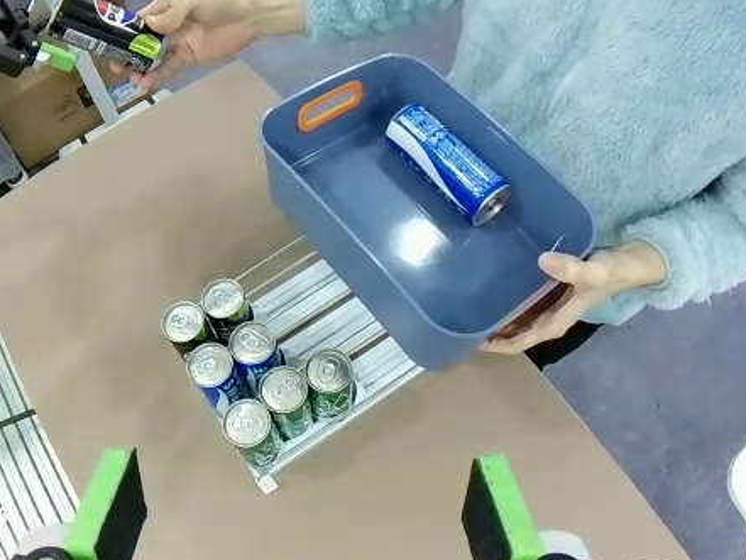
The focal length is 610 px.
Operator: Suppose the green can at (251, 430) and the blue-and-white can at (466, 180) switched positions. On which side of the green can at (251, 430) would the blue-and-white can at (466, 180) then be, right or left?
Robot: Left.
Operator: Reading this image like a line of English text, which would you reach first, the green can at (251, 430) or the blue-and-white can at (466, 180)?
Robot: The green can.
